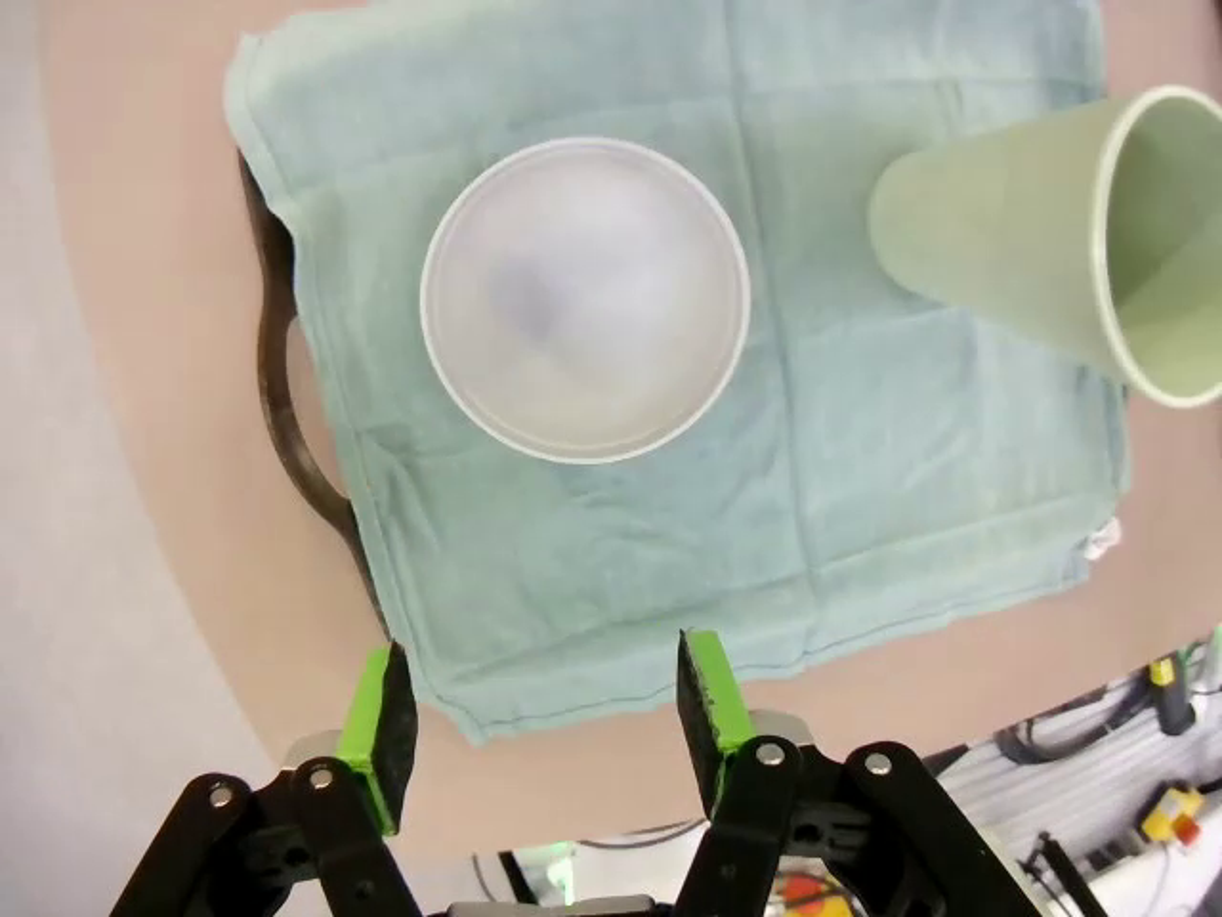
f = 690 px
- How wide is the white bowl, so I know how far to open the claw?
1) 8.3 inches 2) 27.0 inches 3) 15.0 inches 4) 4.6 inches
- 4) 4.6 inches
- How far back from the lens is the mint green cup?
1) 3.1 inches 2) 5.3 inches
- 2) 5.3 inches
